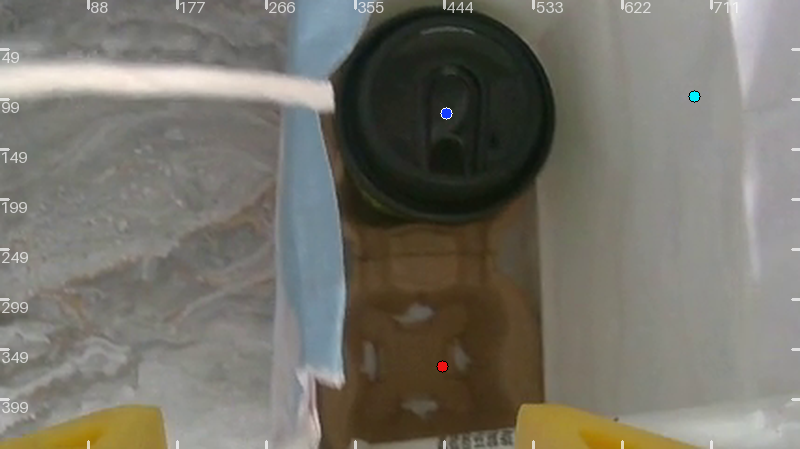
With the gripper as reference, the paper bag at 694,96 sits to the right.
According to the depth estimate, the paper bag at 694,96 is 216 mm from the camera.
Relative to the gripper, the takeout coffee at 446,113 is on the right.
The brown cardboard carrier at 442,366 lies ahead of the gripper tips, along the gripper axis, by 232 mm.
